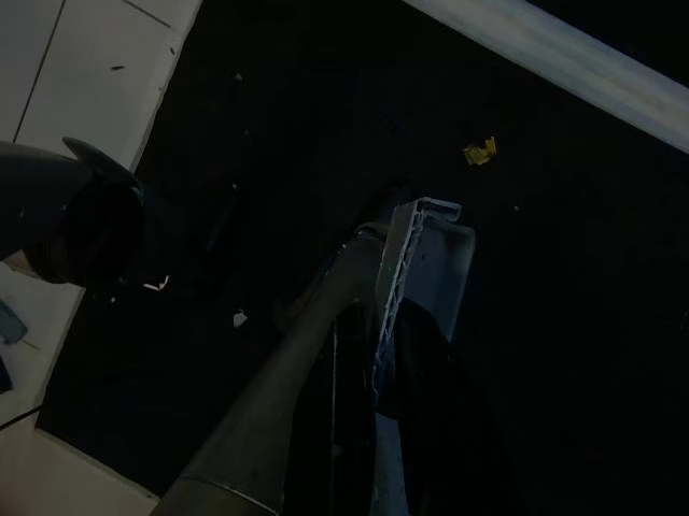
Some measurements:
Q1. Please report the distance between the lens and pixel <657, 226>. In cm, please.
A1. 59.4 cm.

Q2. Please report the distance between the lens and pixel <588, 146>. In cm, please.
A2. 58.3 cm.

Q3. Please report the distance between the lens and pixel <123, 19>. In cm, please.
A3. 61.6 cm.

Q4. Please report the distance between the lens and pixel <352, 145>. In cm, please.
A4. 62.3 cm.

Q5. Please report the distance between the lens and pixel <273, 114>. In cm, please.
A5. 62.3 cm.

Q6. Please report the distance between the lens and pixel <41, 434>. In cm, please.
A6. 77.5 cm.

